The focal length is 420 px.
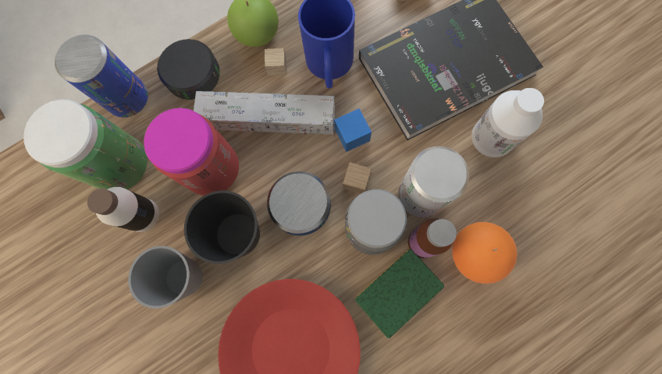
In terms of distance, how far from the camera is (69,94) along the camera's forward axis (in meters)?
1.590

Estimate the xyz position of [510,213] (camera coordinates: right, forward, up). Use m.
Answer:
(0.248, 0.584, -0.037)

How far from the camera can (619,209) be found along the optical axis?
0.581 metres

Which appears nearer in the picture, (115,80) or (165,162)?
(165,162)

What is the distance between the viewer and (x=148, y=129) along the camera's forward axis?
0.490 meters

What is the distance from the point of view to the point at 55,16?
65.65 inches

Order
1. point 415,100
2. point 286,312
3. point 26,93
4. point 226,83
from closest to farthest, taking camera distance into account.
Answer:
1. point 286,312
2. point 415,100
3. point 226,83
4. point 26,93

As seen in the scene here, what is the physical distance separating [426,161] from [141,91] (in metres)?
0.424

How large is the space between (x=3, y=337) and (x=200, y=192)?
1.082ft

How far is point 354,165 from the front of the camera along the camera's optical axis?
574mm

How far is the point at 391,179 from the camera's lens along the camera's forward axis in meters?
0.601

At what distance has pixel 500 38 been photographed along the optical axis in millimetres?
617

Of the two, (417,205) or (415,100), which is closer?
(417,205)

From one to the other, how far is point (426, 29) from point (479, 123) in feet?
0.542

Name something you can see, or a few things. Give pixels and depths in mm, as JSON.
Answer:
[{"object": "jar", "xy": [190, 151], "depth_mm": 482}, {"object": "can", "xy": [299, 203], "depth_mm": 562}, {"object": "cup", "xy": [221, 227], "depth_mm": 589}]

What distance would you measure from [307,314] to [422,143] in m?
0.289

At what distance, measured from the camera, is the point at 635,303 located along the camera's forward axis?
55.3 centimetres

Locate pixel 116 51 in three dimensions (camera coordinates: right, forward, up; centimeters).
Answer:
(-82.4, 162.4, 52.4)
